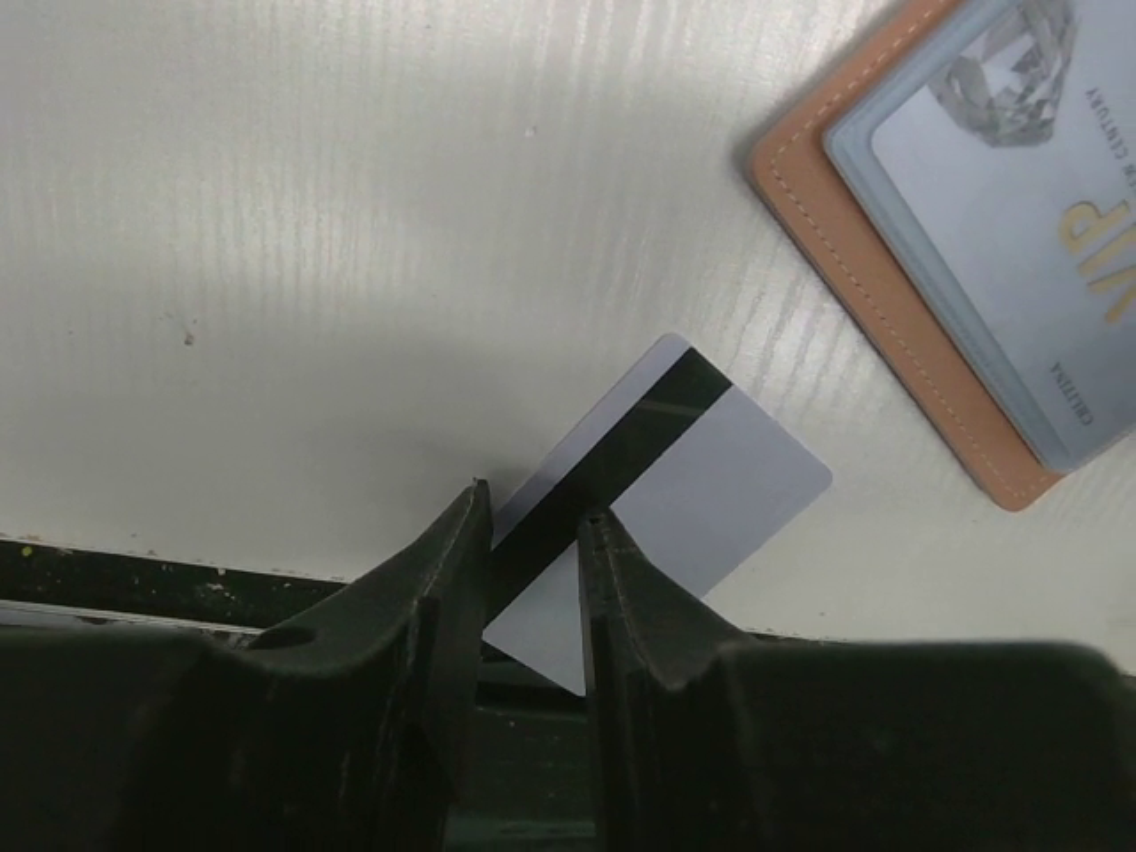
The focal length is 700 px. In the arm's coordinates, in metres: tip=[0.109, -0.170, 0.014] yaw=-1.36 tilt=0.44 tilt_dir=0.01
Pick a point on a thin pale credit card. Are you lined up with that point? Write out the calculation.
Thin pale credit card: at (696, 469)
Spot straight below the gripper: (541, 513)
Error right in the image ≈ 0.034 m
Error up in the image ≈ 0.009 m
Image right, in the arm's axes = (cos(yaw), sin(yaw)) = (cos(-1.36), sin(-1.36)) = (0.209, -0.978)
Image up, in the arm's axes = (-sin(yaw), cos(yaw)) = (0.978, 0.209)
Move = error right · image right + error up · image up = 0.034 · (0.209, -0.978) + 0.009 · (0.978, 0.209) = (0.016, -0.031) m
New position = tip + move = (0.109, -0.170) + (0.016, -0.031) = (0.125, -0.201) m
Length of the move = √(0.016² + (-0.031)²) = 0.035 m
Lined up (within 0.02 m)? 0.035 ≥ 0.02, so no
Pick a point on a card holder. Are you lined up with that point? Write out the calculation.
Card holder: at (799, 181)
Spot straight below the gripper: (541, 513)
Error right in the image ≈ 0.046 m
Error up in the image ≈ 0.069 m
Image right, in the arm's axes = (cos(yaw), sin(yaw)) = (cos(-1.36), sin(-1.36)) = (0.209, -0.978)
Image up, in the arm's axes = (-sin(yaw), cos(yaw)) = (0.978, 0.209)
Move = error right · image right + error up · image up = 0.046 · (0.209, -0.978) + 0.069 · (0.978, 0.209) = (0.077, -0.031) m
New position = tip + move = (0.109, -0.170) + (0.077, -0.031) = (0.186, -0.201) m
Length of the move = √(0.077² + (-0.031)²) = 0.083 m
Lined up (within 0.02 m)? 0.083 ≥ 0.02, so no
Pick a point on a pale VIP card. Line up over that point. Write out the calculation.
Pale VIP card: at (1007, 155)
Spot straight below the gripper: (541, 513)
Error right in the image ≈ 0.081 m
Error up in the image ≈ 0.074 m
Image right, in the arm's axes = (cos(yaw), sin(yaw)) = (cos(-1.36), sin(-1.36)) = (0.209, -0.978)
Image up, in the arm's axes = (-sin(yaw), cos(yaw)) = (0.978, 0.209)
Move = error right · image right + error up · image up = 0.081 · (0.209, -0.978) + 0.074 · (0.978, 0.209) = (0.089, -0.064) m
New position = tip + move = (0.109, -0.170) + (0.089, -0.064) = (0.198, -0.234) m
Length of the move = √(0.089² + (-0.064)²) = 0.110 m
Lined up before the move (within 0.02 m)? 0.110 ≥ 0.02, so no
